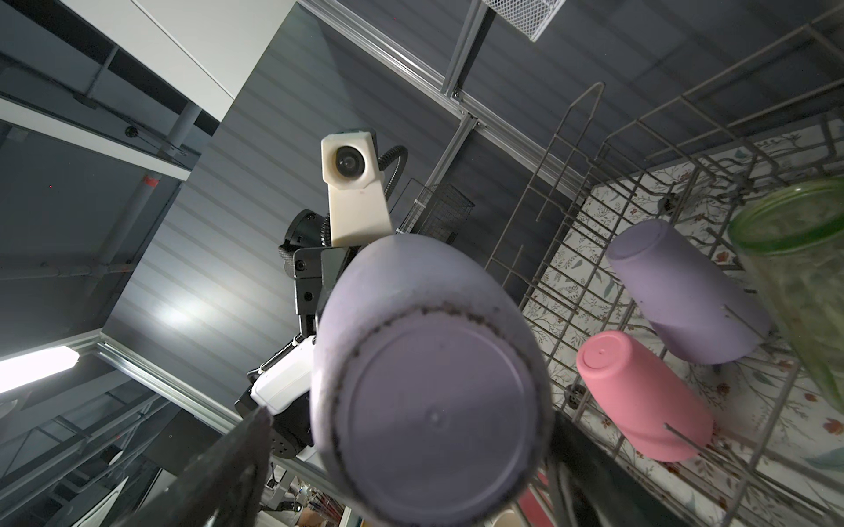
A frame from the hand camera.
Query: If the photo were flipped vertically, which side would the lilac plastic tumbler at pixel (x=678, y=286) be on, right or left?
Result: right
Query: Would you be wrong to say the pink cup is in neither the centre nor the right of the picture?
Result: yes
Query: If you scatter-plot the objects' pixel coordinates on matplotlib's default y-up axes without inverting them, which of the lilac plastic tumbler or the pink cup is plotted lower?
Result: the lilac plastic tumbler
